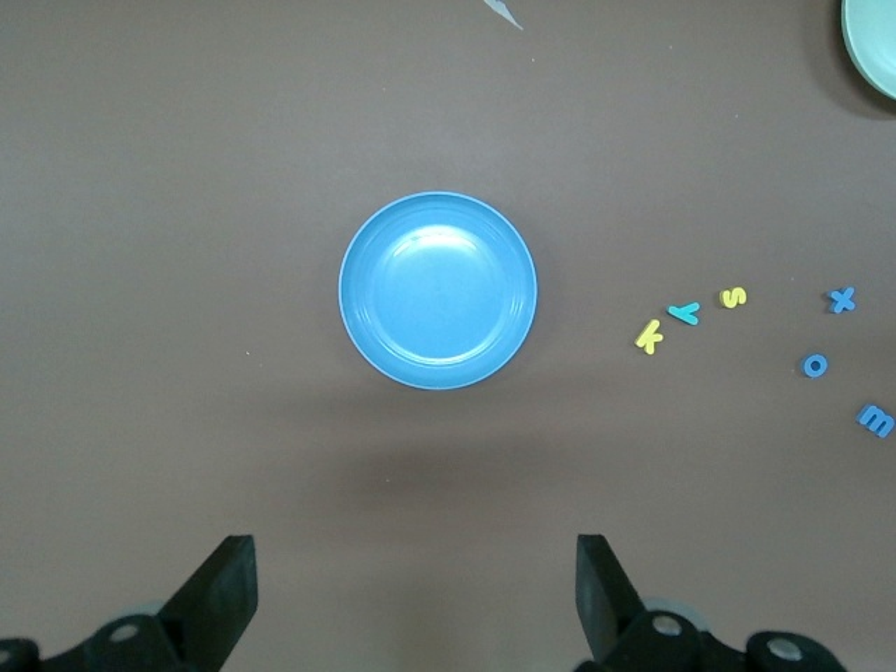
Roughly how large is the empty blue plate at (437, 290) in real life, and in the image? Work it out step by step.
True span ≈ 19.9 cm
Opposite edges: (338, 291), (536, 291)
Span in the image = 536 - 338 = 198 px
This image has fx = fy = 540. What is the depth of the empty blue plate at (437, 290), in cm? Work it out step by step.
Distance from the camera = focal length * true span / span in the image = 540 * 19.9 / 198 = 54.3 cm
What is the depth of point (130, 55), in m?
0.528
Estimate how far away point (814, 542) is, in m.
0.614
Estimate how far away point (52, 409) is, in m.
0.577
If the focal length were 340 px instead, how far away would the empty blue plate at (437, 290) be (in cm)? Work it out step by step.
Distance from the camera = focal length * true span / span in the image = 340 * 19.9 / 198 = 34.2 cm
